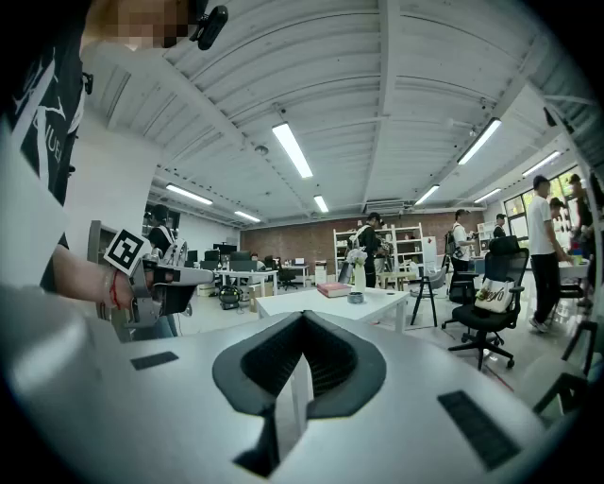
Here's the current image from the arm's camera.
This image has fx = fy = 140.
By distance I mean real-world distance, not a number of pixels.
pixel x=193, y=317 distance from pixel x=373, y=122 = 4.32 m
pixel x=416, y=309 camera depth = 1.51 m
estimated 3D distance, pixel x=268, y=121 to pixel x=272, y=232 = 4.20 m
viewer distance to pixel x=373, y=122 = 1.62 m
3D dist pixel x=400, y=234 to pixel x=273, y=289 = 4.33 m
pixel x=273, y=289 range from camera = 3.16 m
